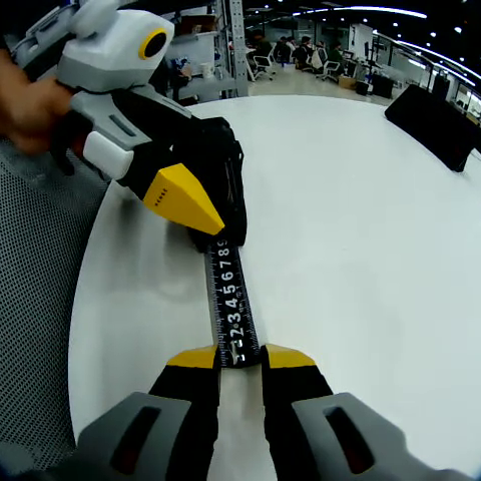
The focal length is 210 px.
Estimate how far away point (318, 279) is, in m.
0.15
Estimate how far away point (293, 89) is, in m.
2.82
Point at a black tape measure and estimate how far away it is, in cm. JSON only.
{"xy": [238, 345], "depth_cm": 11.5}
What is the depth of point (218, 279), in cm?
14.3
